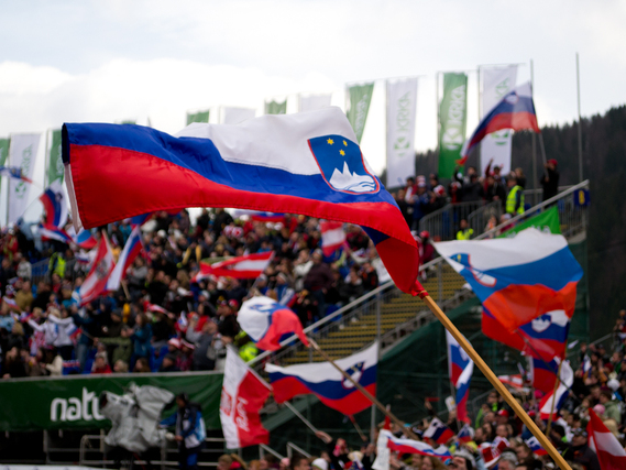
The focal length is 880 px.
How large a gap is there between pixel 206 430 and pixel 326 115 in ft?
39.7

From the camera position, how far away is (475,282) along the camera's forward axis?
12038 millimetres

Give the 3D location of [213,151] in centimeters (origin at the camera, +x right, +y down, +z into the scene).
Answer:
(-76, -64, 679)

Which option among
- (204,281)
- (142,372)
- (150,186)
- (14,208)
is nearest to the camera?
(150,186)

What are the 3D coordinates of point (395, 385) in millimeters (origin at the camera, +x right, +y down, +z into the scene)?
(1788, 3266, 19155)

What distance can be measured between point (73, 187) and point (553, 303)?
7.84 m

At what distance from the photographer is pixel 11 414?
20.6 meters

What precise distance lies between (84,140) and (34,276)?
92.6 ft

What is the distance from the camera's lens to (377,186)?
719 centimetres

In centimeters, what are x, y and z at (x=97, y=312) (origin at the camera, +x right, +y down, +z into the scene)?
(-530, 189, 2174)

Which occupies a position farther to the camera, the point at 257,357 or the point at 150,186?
the point at 257,357

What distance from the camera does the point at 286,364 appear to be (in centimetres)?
1895

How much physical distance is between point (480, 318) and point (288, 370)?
614 centimetres

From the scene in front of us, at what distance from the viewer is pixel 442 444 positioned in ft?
46.7

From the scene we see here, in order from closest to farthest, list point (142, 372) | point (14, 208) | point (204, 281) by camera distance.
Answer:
point (142, 372) → point (204, 281) → point (14, 208)

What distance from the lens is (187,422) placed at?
16486 mm

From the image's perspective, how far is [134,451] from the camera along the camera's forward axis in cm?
1710

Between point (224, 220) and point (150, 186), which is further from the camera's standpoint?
point (224, 220)

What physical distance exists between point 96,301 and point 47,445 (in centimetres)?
382

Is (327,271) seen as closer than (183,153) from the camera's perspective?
No

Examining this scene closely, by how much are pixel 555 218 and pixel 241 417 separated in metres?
6.38

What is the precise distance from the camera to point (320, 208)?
22.1ft

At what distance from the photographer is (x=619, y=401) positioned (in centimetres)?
1457
